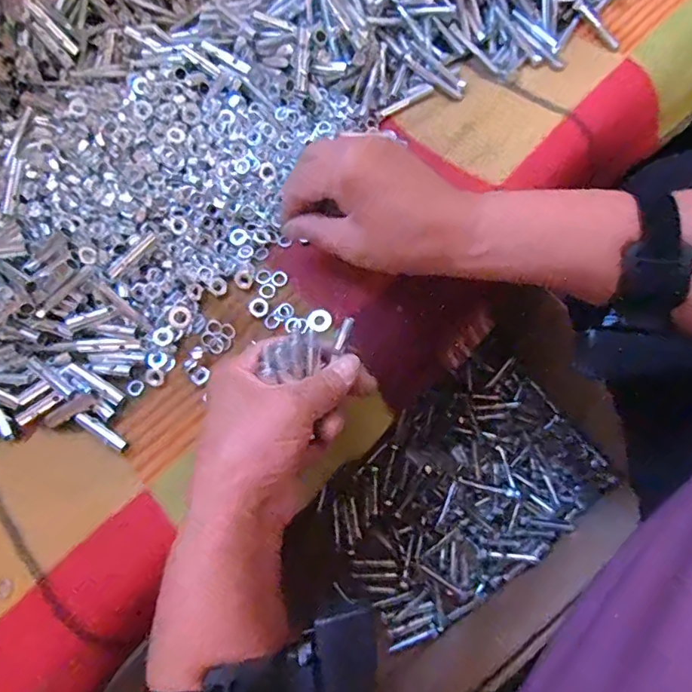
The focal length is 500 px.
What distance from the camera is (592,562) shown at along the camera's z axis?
0.545m

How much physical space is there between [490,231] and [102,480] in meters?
0.304

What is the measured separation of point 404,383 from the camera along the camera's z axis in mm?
604

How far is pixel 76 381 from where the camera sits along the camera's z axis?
364 mm

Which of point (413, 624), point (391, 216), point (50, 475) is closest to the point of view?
point (391, 216)

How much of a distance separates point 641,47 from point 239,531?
1.641 feet

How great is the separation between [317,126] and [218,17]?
126 millimetres

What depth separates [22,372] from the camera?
37.1 centimetres

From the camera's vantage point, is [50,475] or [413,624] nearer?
[50,475]

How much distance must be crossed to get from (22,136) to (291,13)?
237mm

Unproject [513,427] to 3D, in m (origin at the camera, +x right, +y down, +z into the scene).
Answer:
(0.195, 0.095, 0.583)

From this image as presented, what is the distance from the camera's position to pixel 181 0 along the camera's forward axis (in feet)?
1.587

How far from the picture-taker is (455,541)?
0.532 meters

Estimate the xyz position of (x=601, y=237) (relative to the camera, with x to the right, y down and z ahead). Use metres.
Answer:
(0.143, -0.061, 0.280)

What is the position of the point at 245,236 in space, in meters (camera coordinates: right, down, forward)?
(-0.077, -0.084, 0.388)

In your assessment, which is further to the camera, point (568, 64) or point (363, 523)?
point (363, 523)

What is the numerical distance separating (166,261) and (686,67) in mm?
477

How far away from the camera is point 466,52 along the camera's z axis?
43.7 cm

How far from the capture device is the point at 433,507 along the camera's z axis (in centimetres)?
56.2

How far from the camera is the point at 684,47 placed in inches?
17.47

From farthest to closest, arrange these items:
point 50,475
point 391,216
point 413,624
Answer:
1. point 413,624
2. point 50,475
3. point 391,216

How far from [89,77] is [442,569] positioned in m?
0.572

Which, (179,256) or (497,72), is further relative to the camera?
(497,72)
